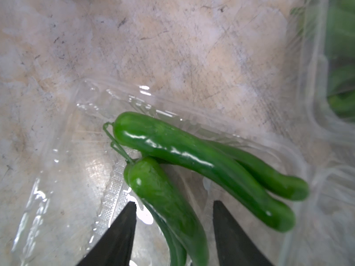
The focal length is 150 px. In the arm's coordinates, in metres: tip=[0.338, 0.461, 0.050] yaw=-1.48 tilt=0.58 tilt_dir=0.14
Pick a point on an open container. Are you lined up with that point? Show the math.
Open container: at (69, 184)
Spot straight below the gripper: (174, 212)
Offset right in the picture ≈ -0.096 m
Offset up in the picture ≈ 0.007 m
Picture right, in the arm's axes = (cos(yaw), sin(yaw)) = (cos(-1.48), sin(-1.48)) = (0.091, -0.996)
Picture up, in the arm's axes = (-sin(yaw), cos(yaw)) = (0.996, 0.091)
Move = offset right × picture right + offset up × picture up = -0.096 × (0.091, -0.996) + 0.007 × (0.996, 0.091) = (-0.002, 0.096) m
New position = tip + move = (0.338, 0.461) + (-0.002, 0.096) = (0.336, 0.557) m
Length of the move = √((-0.002)² + 0.096²) = 0.096 m
Lined up (within 0.02 m)? 0.096 ≥ 0.02, so no
